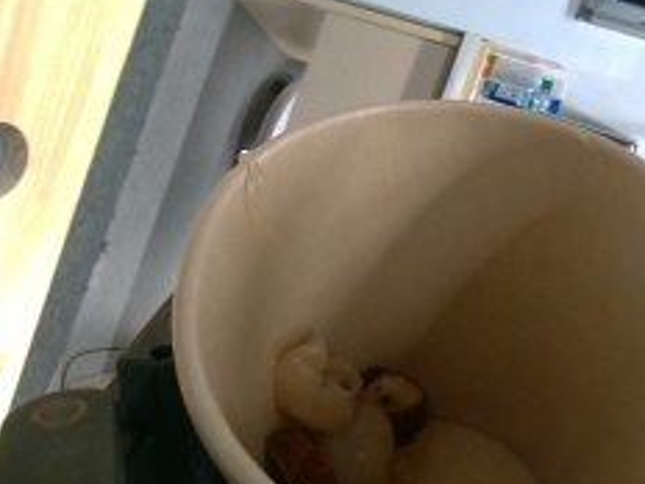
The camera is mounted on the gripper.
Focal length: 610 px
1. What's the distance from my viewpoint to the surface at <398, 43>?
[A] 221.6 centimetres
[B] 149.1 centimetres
[B]
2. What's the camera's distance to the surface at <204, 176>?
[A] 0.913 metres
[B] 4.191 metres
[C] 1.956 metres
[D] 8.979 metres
[C]
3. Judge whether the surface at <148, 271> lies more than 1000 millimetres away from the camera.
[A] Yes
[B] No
[A]
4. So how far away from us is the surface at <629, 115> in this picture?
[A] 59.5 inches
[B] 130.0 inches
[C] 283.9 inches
[A]
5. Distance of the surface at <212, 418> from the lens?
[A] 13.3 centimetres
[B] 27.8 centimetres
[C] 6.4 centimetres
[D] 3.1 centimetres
[C]
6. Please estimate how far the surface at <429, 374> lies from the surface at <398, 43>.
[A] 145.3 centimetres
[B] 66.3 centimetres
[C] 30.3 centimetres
[A]
